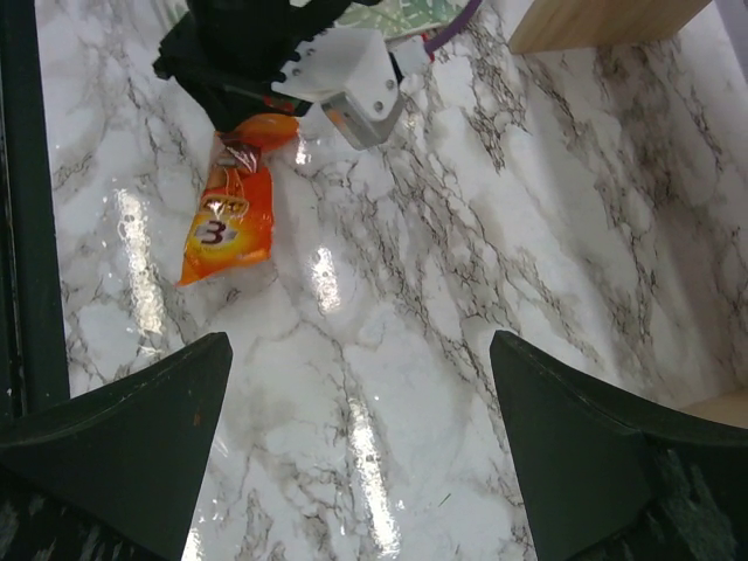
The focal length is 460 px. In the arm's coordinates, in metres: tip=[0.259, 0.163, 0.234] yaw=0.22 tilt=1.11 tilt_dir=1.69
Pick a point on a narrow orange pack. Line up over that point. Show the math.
Narrow orange pack: pixel (229, 234)
Where the gripper would land: (316, 373)
Offset right in the image ≈ -0.064 m
Offset up in the image ≈ 0.093 m
Image right, in the arm's axes = (cos(yaw), sin(yaw)) = (cos(0.22), sin(0.22)) = (0.976, 0.218)
Image up, in the arm's axes = (-sin(yaw), cos(yaw)) = (-0.218, 0.976)
Move = offset right · image right + offset up · image up = -0.064 · (0.976, 0.218) + 0.093 · (-0.218, 0.976) = (-0.083, 0.077) m
Goal = tip + move = (0.259, 0.163) + (-0.083, 0.077) = (0.176, 0.240) m
Distance to move = √((-0.083)² + 0.077²) = 0.113 m
Lined up before the move (within 0.02 m)? 0.113 ≥ 0.02, so no
